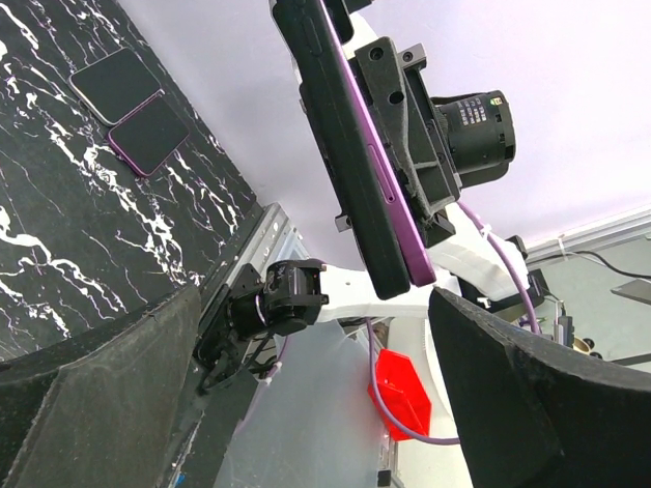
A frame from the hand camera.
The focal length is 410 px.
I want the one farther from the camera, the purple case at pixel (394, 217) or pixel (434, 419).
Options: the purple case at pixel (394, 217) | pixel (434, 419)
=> pixel (434, 419)
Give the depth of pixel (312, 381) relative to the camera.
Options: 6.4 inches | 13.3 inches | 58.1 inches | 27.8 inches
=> 27.8 inches
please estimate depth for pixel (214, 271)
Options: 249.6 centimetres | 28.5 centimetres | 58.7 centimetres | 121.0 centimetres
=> 58.7 centimetres
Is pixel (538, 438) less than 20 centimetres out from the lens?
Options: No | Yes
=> Yes
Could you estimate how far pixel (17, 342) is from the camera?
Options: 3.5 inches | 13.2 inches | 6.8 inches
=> 13.2 inches
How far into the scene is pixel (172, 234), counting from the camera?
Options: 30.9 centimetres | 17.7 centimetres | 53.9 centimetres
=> 53.9 centimetres
